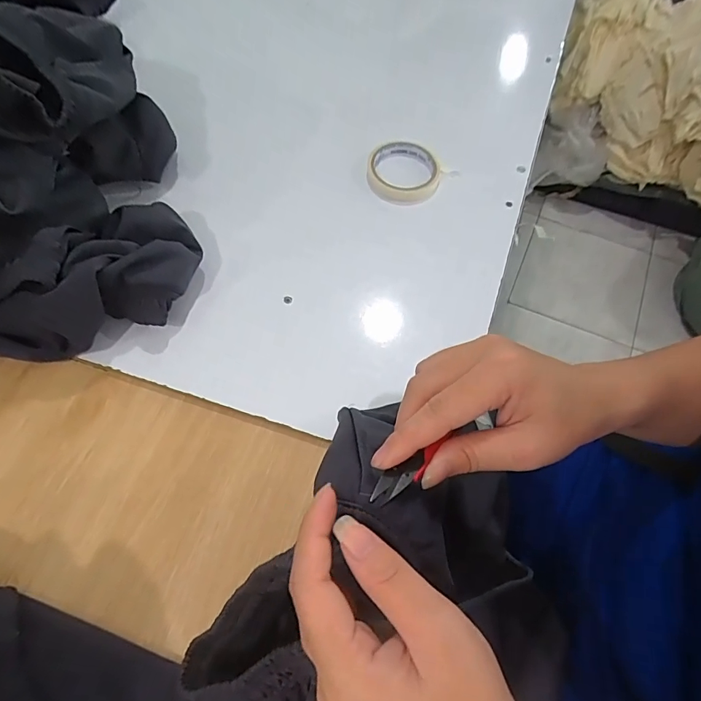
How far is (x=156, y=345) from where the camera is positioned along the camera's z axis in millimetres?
472

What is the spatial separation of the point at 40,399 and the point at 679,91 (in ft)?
5.39

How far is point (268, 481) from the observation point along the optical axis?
1.314 ft

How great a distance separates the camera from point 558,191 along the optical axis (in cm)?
158.8

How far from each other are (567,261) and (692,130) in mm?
467

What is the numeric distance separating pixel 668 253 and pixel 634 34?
2.419 ft

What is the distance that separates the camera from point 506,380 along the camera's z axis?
218 mm

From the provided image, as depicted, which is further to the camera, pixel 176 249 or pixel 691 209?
pixel 691 209

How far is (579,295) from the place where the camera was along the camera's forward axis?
141.0 centimetres

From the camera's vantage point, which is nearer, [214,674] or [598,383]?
[598,383]

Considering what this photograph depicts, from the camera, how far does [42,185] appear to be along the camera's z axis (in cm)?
44.2

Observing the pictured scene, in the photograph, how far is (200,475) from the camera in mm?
412

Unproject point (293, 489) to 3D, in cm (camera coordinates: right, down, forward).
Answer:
(-5.0, 12.6, 39.7)

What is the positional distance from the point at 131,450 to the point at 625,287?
4.975 feet

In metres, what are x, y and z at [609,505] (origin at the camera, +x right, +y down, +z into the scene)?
(0.216, 0.129, 0.343)

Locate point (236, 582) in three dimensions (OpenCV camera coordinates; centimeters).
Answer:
(-9.2, 19.2, 36.2)

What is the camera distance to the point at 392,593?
174mm

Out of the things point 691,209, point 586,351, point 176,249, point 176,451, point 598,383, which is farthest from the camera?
point 691,209

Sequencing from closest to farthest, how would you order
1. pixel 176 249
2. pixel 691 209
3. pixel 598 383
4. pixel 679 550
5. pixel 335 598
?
1. pixel 335 598
2. pixel 598 383
3. pixel 679 550
4. pixel 176 249
5. pixel 691 209

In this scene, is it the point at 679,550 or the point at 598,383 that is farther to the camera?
the point at 679,550

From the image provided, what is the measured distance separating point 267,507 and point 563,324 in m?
1.25

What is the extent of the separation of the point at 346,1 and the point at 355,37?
112mm

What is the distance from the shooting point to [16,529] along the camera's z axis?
0.39m
